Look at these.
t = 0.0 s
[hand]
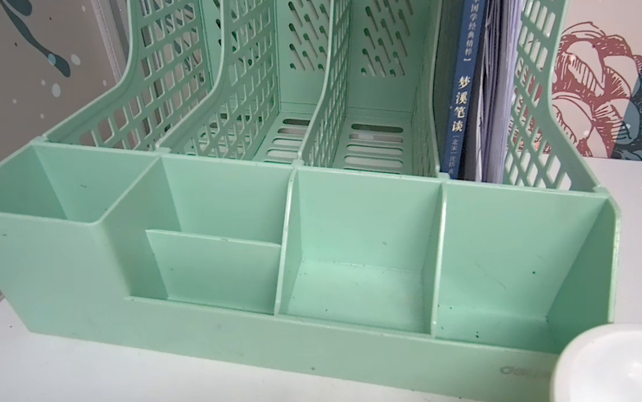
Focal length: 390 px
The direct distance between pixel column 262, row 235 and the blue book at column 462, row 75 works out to 14.1 centimetres.
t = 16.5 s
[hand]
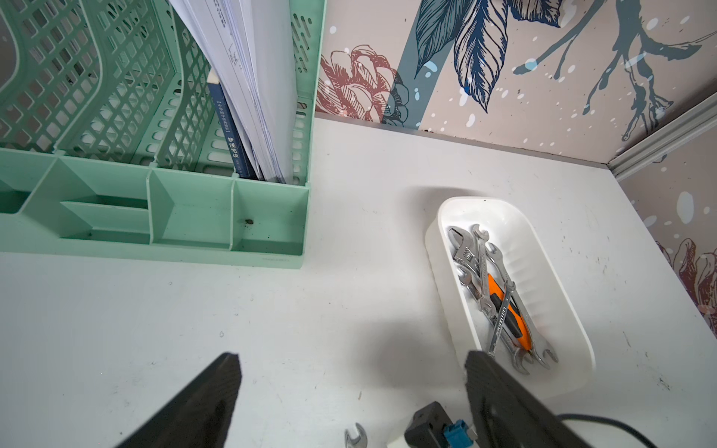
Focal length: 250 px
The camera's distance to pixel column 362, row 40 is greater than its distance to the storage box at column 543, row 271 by 7.4 centimetres.
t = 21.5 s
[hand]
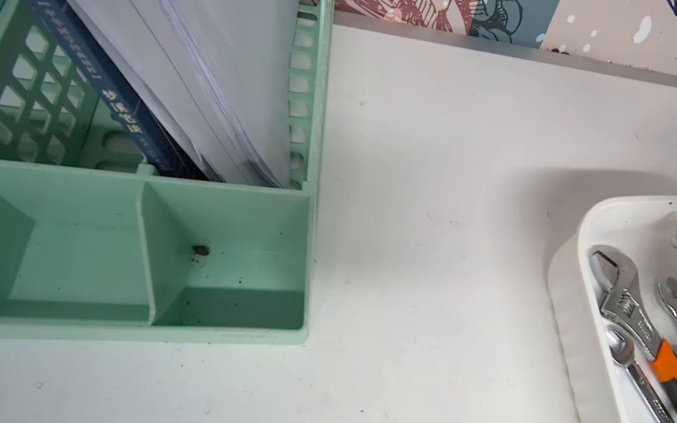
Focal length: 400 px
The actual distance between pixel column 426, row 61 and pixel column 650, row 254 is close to 27.2 centimetres.
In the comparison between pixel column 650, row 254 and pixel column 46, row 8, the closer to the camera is pixel column 46, row 8.
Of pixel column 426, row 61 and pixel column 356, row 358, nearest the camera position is pixel column 356, row 358.
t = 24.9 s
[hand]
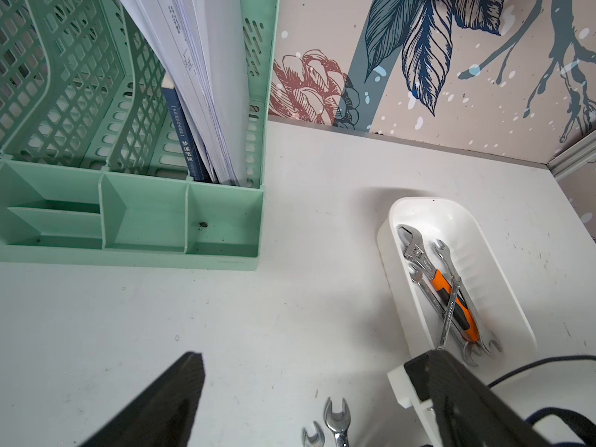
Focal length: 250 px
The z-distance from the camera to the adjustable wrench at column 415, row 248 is 40.5 centimetres.
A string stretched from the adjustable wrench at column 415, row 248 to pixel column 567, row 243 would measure 40.5 centimetres.
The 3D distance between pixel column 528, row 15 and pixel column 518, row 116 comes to 22.6 centimetres.
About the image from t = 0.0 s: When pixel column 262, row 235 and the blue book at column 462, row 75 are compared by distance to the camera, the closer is the blue book at column 462, row 75.
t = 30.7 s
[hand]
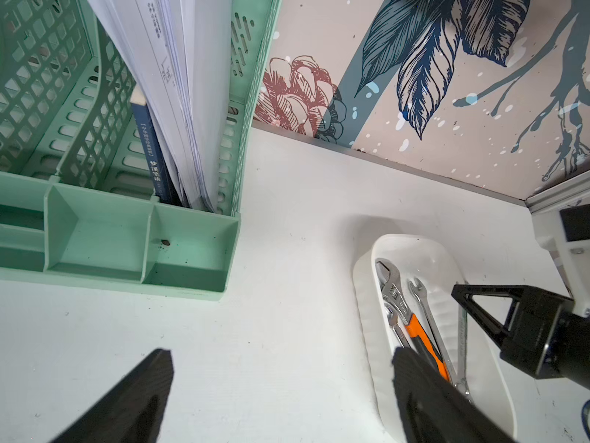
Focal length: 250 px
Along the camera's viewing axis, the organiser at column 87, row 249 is 24.7 centimetres out.
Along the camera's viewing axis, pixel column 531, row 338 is 21.6 centimetres out.
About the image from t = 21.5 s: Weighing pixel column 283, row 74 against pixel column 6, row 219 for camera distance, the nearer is pixel column 6, row 219.
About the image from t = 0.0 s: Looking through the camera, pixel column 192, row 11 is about 42.3 centimetres away.
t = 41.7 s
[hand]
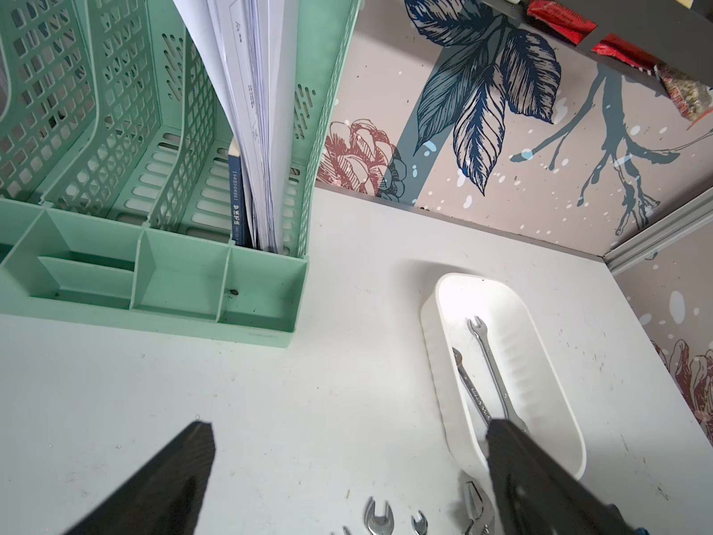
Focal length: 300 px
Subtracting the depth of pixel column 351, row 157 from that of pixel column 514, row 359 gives -10.1 centimetres.
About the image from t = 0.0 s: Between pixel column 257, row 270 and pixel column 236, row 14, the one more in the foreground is pixel column 257, row 270.
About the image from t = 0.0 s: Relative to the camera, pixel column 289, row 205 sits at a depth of 21.0 centimetres.
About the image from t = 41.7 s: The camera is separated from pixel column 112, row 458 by 26.5 centimetres.
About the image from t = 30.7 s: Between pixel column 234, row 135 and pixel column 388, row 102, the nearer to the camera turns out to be pixel column 234, row 135.
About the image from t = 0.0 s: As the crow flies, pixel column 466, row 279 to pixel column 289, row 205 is 12.0 centimetres.
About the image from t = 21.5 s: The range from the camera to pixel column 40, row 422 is 26.3 centimetres.
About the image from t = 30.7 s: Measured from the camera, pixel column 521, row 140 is 57.4 centimetres away.
